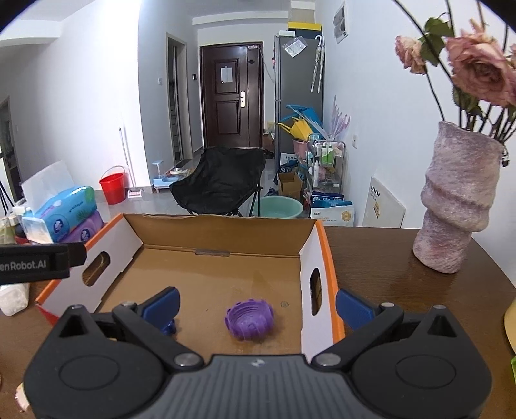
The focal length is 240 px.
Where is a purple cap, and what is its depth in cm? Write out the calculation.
Location: (249, 318)
Edge pixels: (224, 321), (274, 317)
Span in pixels = √((274 - 224)² + (321 - 317)²) = 50 px
Physical span ≈ 5.4 cm
Depth = focal length × physical span / span in pixels = 240 × 5.4 / 50 = 25.9 cm
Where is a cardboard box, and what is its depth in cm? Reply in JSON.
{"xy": [223, 222], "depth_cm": 35.3}
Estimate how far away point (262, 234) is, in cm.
35.6
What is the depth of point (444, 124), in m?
0.247
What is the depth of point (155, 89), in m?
2.355
